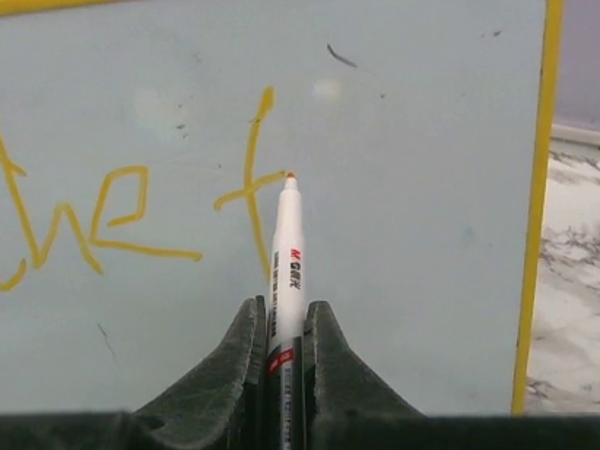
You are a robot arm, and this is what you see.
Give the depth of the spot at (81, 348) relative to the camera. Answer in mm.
249
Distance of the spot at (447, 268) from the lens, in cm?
23.9
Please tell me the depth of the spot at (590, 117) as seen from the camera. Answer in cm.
51.3
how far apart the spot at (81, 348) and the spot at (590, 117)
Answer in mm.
471
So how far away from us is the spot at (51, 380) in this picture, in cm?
25.5
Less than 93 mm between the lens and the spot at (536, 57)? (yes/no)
no
